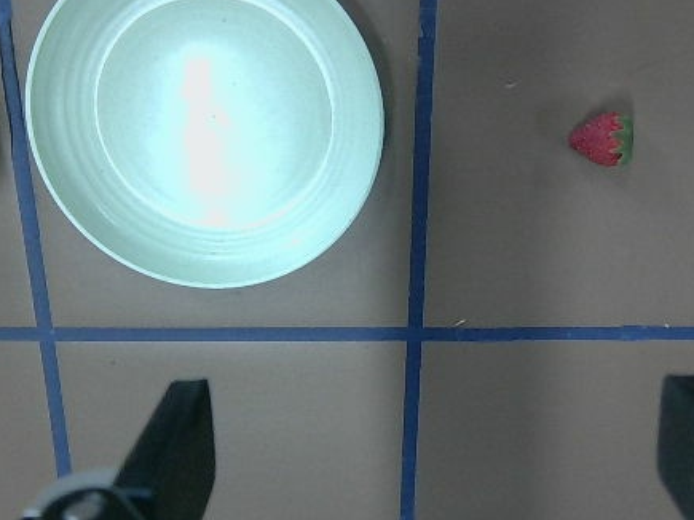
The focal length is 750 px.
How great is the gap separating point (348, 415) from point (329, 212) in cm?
15.4

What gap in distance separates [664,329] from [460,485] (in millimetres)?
180

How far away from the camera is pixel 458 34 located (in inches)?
16.42

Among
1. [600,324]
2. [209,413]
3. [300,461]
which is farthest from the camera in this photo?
[300,461]

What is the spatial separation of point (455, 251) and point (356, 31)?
0.500ft

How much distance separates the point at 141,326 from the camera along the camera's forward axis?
49.1cm

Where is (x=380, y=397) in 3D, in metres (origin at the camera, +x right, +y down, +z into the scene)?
(0.023, 0.093, 0.511)

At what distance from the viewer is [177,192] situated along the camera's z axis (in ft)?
1.47

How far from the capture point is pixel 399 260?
0.47 metres

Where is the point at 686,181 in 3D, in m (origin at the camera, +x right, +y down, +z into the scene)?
(0.210, -0.048, 0.449)

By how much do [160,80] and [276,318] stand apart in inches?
6.50

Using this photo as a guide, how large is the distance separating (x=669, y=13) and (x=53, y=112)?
0.35 m

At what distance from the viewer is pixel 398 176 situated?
0.45 meters

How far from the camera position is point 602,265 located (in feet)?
1.55

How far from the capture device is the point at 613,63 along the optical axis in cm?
42.2

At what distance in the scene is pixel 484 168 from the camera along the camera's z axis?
0.45 metres

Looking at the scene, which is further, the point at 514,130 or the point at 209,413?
the point at 514,130

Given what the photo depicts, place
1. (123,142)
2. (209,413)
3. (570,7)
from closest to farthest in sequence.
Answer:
(209,413) < (570,7) < (123,142)

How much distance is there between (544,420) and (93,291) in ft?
1.02

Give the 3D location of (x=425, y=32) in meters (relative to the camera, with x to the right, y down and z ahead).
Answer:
(0.044, -0.129, 0.417)

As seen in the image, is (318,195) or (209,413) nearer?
(209,413)

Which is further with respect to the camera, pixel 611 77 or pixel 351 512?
pixel 351 512

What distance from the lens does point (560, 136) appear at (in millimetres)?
439
